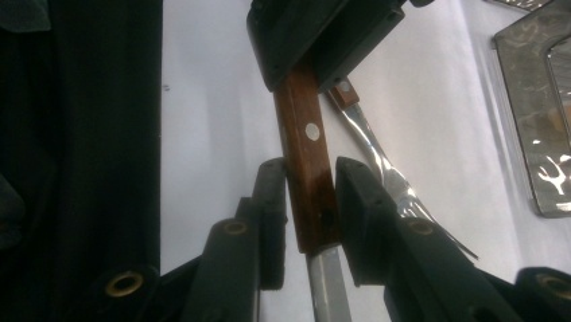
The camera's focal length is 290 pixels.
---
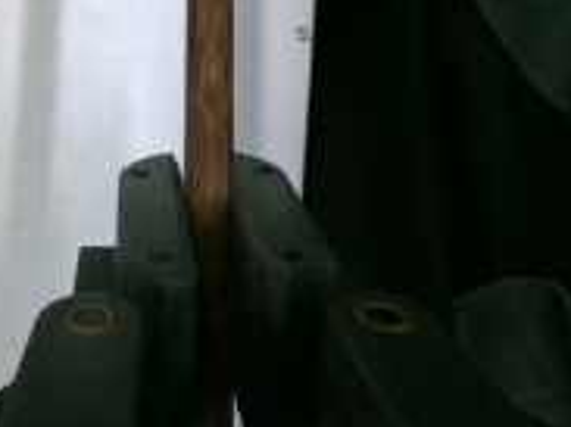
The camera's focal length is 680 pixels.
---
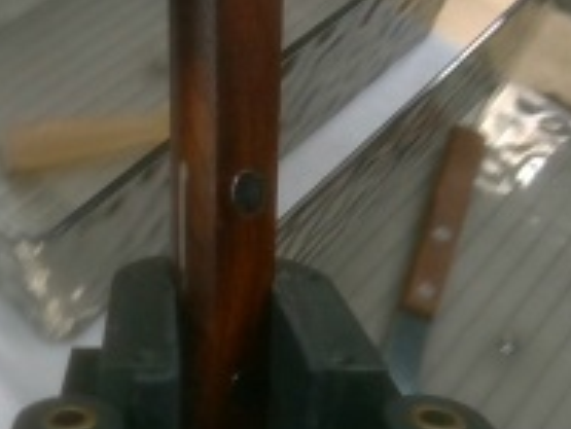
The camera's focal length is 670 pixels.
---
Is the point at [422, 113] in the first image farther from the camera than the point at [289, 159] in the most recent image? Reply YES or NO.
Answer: NO
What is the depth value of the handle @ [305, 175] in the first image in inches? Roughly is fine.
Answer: 3 in
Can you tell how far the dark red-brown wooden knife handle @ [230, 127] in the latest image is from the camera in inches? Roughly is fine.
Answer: 3 in
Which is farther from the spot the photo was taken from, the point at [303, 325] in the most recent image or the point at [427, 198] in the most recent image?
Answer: The point at [427, 198] in the most recent image
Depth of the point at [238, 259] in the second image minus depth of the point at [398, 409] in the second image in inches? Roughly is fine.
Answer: 1 in
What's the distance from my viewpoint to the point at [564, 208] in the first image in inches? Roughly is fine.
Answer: 8 in
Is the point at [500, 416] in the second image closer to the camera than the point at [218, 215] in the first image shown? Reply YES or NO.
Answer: YES
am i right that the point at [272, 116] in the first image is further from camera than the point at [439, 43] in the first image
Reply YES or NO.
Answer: NO
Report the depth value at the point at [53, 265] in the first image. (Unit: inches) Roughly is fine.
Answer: 6 in
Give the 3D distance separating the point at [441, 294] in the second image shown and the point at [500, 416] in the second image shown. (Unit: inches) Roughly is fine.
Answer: 6 in
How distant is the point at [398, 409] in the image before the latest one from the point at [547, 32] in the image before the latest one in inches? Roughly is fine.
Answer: 8 in
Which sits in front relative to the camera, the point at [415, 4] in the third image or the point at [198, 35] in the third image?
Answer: The point at [198, 35] in the third image
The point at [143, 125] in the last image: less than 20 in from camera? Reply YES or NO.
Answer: YES
